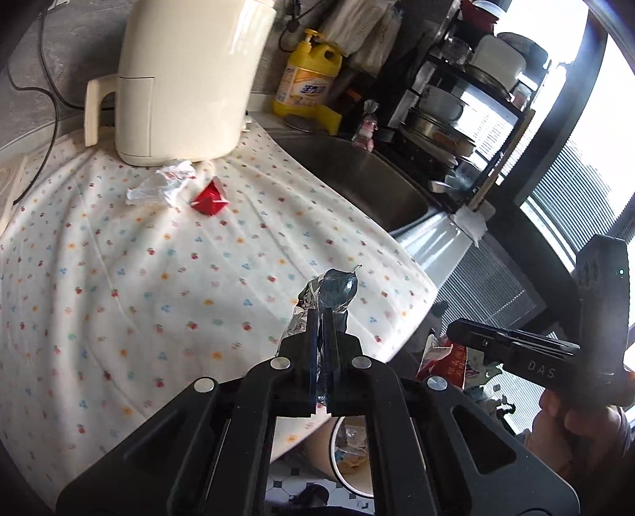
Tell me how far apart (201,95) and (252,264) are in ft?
0.724

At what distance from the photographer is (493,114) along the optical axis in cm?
50.8

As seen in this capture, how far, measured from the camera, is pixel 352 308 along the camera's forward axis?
0.245 metres

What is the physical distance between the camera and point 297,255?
266 mm

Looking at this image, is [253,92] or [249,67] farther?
[253,92]

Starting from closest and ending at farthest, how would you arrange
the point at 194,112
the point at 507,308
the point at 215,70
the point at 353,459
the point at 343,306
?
the point at 343,306 < the point at 215,70 < the point at 194,112 < the point at 353,459 < the point at 507,308

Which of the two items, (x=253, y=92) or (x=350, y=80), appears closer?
(x=253, y=92)

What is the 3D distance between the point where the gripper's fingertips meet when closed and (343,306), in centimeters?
1.9

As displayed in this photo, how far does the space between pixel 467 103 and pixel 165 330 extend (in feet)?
3.022

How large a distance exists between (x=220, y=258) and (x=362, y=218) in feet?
0.661

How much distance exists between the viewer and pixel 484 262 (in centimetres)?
70.5

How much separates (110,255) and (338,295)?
21.9 centimetres

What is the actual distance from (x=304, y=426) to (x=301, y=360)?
0.406 feet

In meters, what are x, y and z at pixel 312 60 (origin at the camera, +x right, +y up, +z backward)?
(-0.010, 0.461, -0.447)

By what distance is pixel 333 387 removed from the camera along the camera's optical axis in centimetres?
7.2

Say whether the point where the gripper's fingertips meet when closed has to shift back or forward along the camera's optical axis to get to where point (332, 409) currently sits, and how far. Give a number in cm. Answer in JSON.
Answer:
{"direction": "back", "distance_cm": 6.5}

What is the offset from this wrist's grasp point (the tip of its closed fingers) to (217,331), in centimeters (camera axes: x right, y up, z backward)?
(-8.1, -2.9, -5.0)

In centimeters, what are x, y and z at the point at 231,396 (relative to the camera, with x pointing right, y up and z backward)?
(-2.7, -4.5, -6.4)

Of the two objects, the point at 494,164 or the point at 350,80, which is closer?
the point at 494,164

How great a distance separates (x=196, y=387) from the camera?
0.060 meters

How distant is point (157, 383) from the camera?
133 mm

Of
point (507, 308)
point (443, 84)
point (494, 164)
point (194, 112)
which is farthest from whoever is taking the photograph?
point (507, 308)

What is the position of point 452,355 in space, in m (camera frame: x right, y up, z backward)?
(0.111, -0.083, -0.166)

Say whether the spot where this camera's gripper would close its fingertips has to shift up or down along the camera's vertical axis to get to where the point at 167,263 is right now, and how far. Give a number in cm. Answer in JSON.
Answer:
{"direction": "up", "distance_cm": 2.6}

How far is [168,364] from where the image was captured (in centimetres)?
14.7

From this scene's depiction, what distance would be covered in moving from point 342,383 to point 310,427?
127 mm

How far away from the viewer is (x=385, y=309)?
0.839ft
